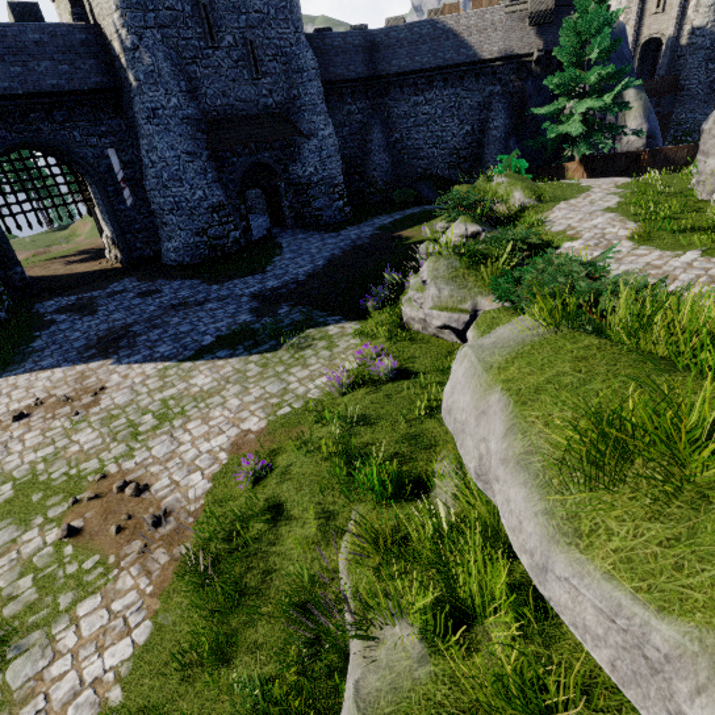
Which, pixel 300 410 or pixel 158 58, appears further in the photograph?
pixel 158 58

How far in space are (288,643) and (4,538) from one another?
5.66m

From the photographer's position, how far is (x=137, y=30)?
18.2 m

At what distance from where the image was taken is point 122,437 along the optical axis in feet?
30.6

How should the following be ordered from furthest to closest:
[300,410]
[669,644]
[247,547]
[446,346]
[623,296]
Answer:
1. [446,346]
2. [300,410]
3. [247,547]
4. [623,296]
5. [669,644]

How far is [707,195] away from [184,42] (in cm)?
2233

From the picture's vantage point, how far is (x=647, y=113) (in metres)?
25.6

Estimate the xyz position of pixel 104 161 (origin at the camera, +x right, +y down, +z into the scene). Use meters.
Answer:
(-13.18, -10.26, 21.60)

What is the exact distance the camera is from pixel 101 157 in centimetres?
2147

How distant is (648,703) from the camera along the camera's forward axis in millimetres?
2132

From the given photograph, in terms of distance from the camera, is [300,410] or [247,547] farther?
[300,410]

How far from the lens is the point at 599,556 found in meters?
2.44

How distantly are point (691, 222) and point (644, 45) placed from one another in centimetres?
3864

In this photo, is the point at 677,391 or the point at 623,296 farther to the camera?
the point at 623,296

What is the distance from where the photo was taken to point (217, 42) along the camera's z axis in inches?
800

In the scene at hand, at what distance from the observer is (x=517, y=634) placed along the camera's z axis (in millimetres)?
3510

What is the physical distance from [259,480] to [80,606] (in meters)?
2.95

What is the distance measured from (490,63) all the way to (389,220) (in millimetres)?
11847

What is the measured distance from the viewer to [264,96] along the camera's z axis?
22.8m

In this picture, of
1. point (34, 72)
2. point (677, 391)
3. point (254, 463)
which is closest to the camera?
point (677, 391)

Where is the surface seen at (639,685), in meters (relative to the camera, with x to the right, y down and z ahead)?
(1.42, 1.65, 2.17)

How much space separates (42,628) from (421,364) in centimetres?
764

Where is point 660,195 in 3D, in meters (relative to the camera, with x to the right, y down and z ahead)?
(9.52, -5.11, 13.05)
